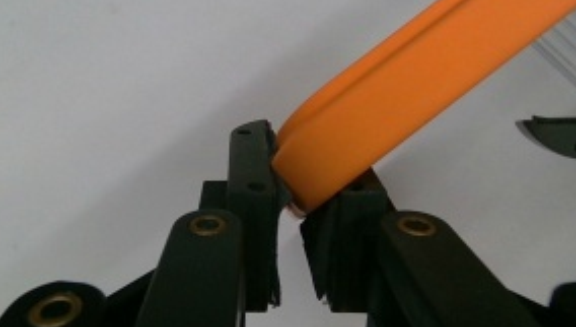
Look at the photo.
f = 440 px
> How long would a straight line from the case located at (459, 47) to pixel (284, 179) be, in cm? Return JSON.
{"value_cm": 4.3}
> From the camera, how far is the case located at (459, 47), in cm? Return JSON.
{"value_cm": 8.7}
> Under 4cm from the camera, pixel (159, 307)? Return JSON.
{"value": false}
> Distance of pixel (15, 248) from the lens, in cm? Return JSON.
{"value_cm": 23.3}
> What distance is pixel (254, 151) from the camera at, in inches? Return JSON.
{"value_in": 4.0}
